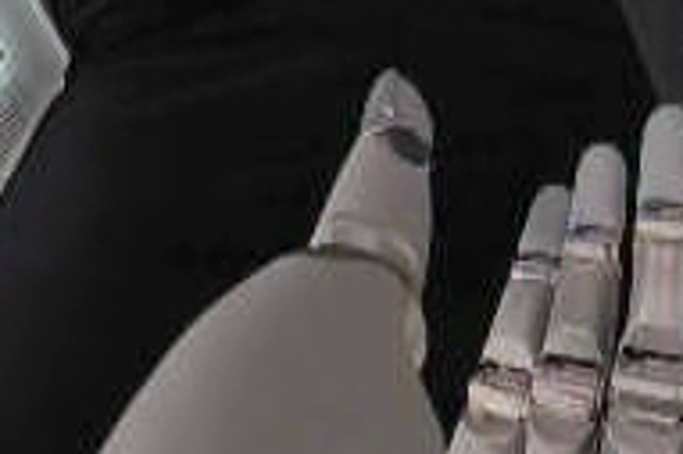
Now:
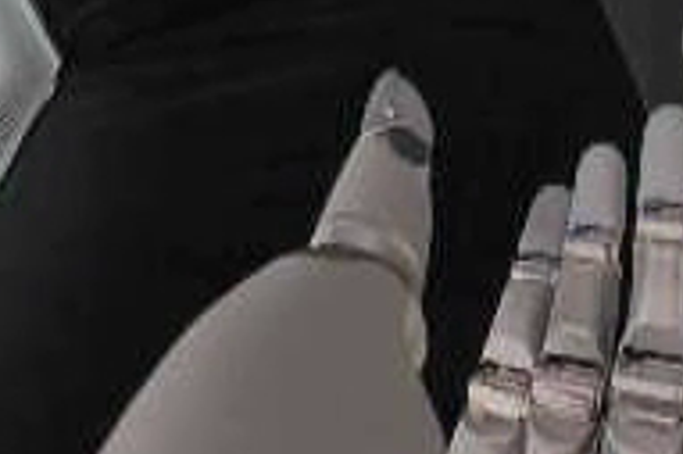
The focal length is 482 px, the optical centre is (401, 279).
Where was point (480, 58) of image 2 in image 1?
[491, 51]
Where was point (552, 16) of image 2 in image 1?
[563, 7]
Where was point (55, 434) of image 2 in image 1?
[64, 431]
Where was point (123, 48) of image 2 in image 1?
[130, 43]
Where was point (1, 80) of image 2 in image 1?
[10, 76]
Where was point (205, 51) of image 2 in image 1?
[213, 46]
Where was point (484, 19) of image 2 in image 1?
[494, 11]
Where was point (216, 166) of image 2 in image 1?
[224, 161]
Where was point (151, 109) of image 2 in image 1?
[159, 104]
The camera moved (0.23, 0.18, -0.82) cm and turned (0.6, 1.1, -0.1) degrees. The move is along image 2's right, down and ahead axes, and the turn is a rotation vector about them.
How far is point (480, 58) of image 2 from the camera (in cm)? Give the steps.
Match in image 1: (491, 51)
Lens distortion: too large to triangulate
Depth by eye ≈ 91.9 cm
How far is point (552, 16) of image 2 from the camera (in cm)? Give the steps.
Match in image 1: (563, 7)
Lens distortion: too large to triangulate
Depth by eye ≈ 93.9 cm
